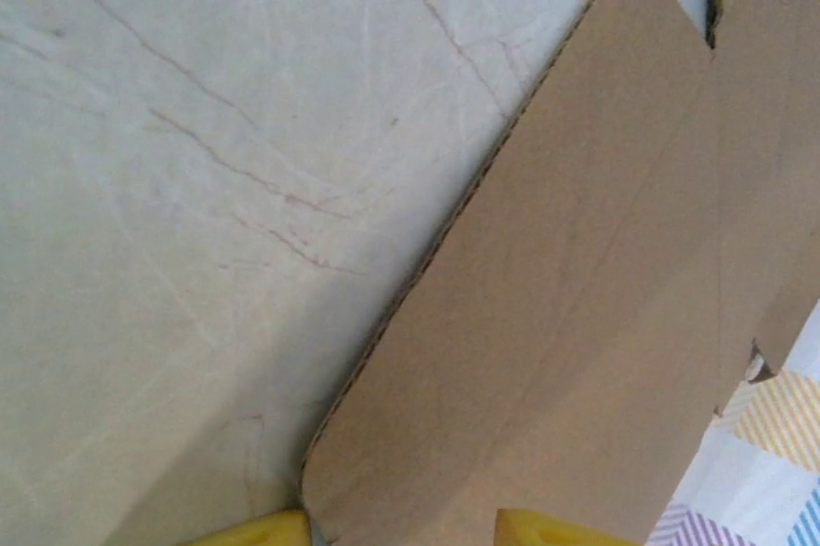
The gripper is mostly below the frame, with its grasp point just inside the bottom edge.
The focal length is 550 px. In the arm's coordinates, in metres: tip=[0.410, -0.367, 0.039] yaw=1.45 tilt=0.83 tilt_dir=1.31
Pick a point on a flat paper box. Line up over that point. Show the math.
Flat paper box: at (586, 346)
Going straight down, the gripper lands at: (362, 507)
Gap right in the image ≈ 0.083 m
Gap up in the image ≈ -0.004 m
Image right, in the arm's axes = (cos(yaw), sin(yaw)) = (cos(1.45), sin(1.45)) = (0.121, 0.993)
Image up, in the arm's axes = (-sin(yaw), cos(yaw)) = (-0.993, 0.121)
Move = gap right × image right + gap up × image up = 0.083 × (0.121, 0.993) + (-0.004) × (-0.993, 0.121) = (0.014, 0.082) m
Target = tip + move = (0.410, -0.367) + (0.014, 0.082) = (0.424, -0.285) m
Length of the move = √(0.014² + 0.082²) = 0.083 m
Lined up already (within 0.02 m)? 0.083 ≥ 0.02, so no
